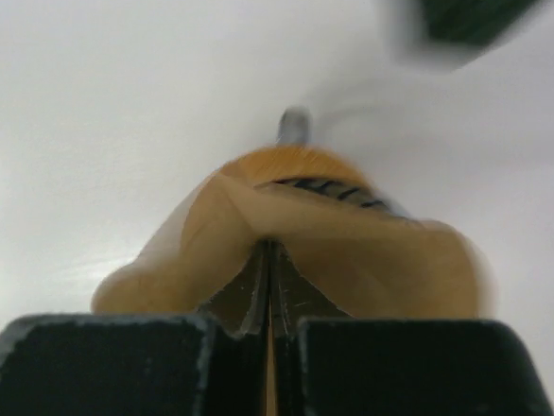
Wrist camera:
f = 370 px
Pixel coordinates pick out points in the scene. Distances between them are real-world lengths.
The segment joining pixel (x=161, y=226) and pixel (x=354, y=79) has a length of 19.5 cm.
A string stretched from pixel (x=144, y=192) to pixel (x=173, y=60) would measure 10.7 cm.
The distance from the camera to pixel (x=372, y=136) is 30.3 cm.
